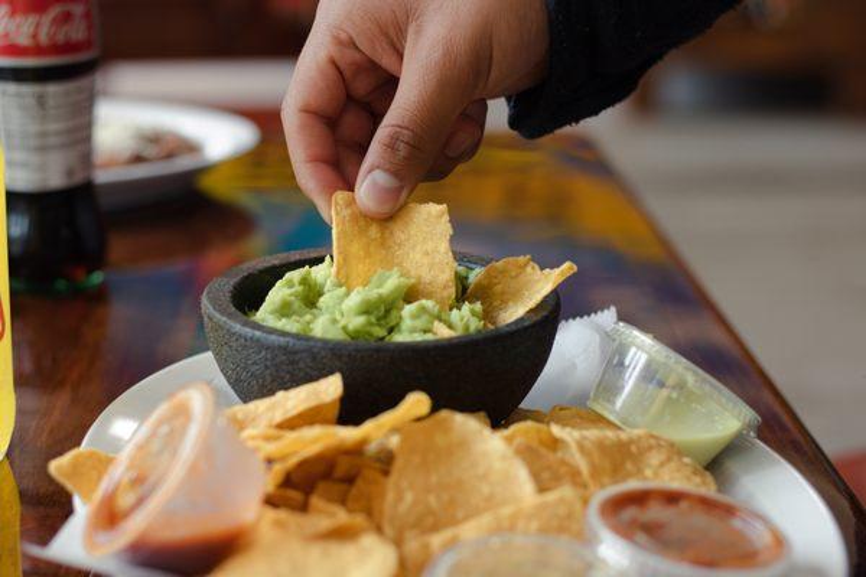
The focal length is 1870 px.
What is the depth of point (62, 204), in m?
0.929
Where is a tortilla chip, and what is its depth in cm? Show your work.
Location: (342, 437)
Endpoints: (270, 469), (432, 403)
Apparent span = √((432 - 270)² + (469 - 403)²) = 175 px
True span ≈ 6.0 cm
Depth = focal length · true span / apparent span = 1870 · 6.0 / 175 = 64.1 cm
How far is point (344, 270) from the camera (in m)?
0.755
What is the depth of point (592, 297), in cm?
92.1
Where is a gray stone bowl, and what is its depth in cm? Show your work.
Location: (373, 362)
Endpoints: (205, 331), (540, 371)
Apparent span = √((540 - 205)² + (371 - 331)²) = 337 px
True span ≈ 12.7 cm
Depth = focal length · true span / apparent span = 1870 · 12.7 / 337 = 70.5 cm
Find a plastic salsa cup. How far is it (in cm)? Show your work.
Location: (668, 395)
Endpoints: (606, 361), (752, 436)
Apparent span = √((752 - 606)² + (436 - 361)²) = 164 px
True span ≈ 6.4 cm
Depth = focal length · true span / apparent span = 1870 · 6.4 / 164 = 73.0 cm
